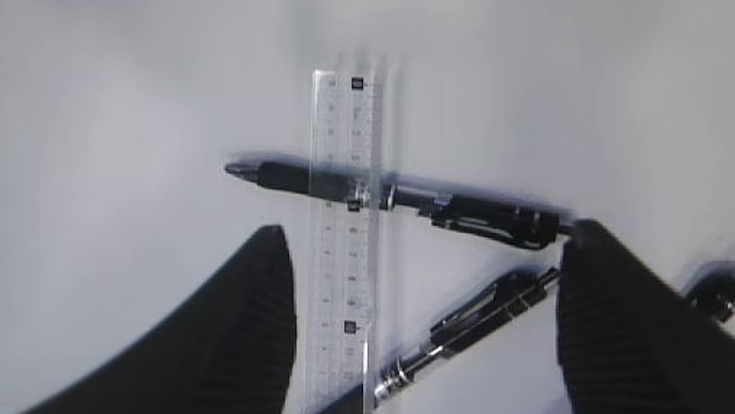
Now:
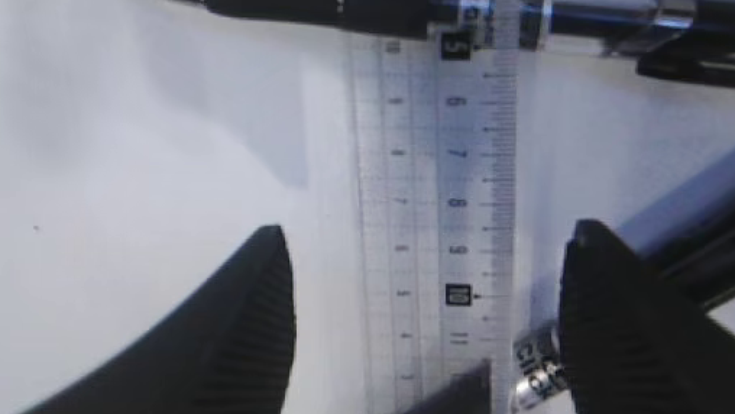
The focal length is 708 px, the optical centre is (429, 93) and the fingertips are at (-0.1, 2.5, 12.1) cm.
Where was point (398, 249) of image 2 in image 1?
[324, 301]
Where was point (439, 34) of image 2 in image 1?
[347, 200]
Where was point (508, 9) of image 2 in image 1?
[374, 191]
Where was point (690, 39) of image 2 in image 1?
[448, 210]
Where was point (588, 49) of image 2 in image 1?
[411, 212]
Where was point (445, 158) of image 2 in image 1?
[347, 256]
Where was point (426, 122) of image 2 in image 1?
[340, 239]
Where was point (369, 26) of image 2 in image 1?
[320, 195]
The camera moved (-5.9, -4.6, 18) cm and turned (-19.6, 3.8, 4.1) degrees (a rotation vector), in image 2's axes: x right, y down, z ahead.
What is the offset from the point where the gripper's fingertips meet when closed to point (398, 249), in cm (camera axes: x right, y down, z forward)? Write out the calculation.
In image 1: (324, 301)
Lens distortion: small
With the camera's turn undone = (324, 301) rotated by (19.6, -3.8, -4.1) degrees = (287, 62)
Shift in y = 62 - 249 = -187 px
Pixels from centre = 62 - 93 = -31 px
Depth = (focal length × move down - pixels from centre × move ahead) / shift = (708 × (-4.6) - (-31) × 18) / (-187) = (-3256.8 - (-558)) / (-187) = -2698.8 / (-187) = 14.4 cm
Right of the camera = (x - centre x) × depth / focal length = (398 - 429) × 14.4 / 708 = -0.6 cm
Down from the camera = (y - centre y) × depth / focal length = (249 - 93) × 14.4 / 708 = 3.2 cm
From the fingertips = (right, down, depth) - fingertips = (-0.6, 3.2, 14.4) - (-0.1, 2.5, 12.1) = (-0.5, 0.7, 2.3) cm
Between the fingers? no
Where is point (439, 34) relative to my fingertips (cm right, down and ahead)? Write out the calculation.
In image 1: (347, 200)
Lens distortion: small
With the camera's turn undone = (347, 200) rotated by (19.6, -3.8, -4.1) degrees = (297, -37)
Shift in x = 297 - 439 = -142 px
Pixels from centre = 297 - 429 = -132 px
Depth = (focal length × move right - pixels from centre × move ahead) / shift = (708 × (-5.9) - (-132) × 18) / (-142) = (-4177.2 - (-2376)) / (-142) = -1801.2 / (-142) = 12.7 cm
Right of the camera = (x - centre x) × depth / focal length = (439 - 429) × 12.7 / 708 = 0.2 cm
Down from the camera = (y - centre y) × depth / focal length = (34 - 93) × 12.7 / 708 = -1.1 cm
From the fingertips = (right, down, depth) - fingertips = (0.2, -1.1, 12.7) - (-0.1, 2.5, 12.1) = (0.3, -3.6, 0.6) cm
Between the fingers? no
